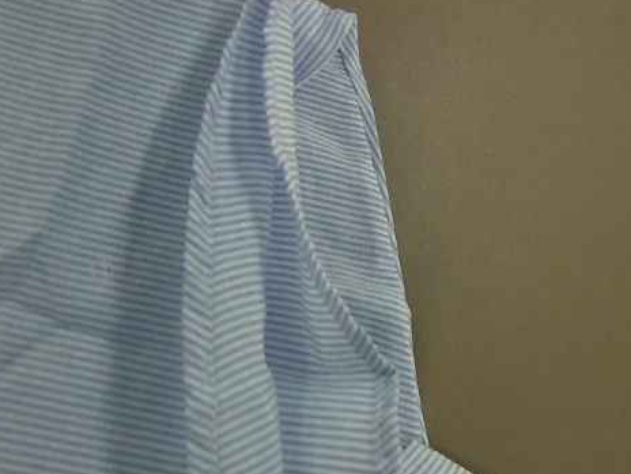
The spot at (412, 172) appears at a camera distance of 23.9 cm.
Out of the spot at (604, 422) and the spot at (65, 338), closest to the camera is the spot at (65, 338).
Measured from the camera, the spot at (597, 196) sits behind the spot at (274, 130) by 5.2 cm.
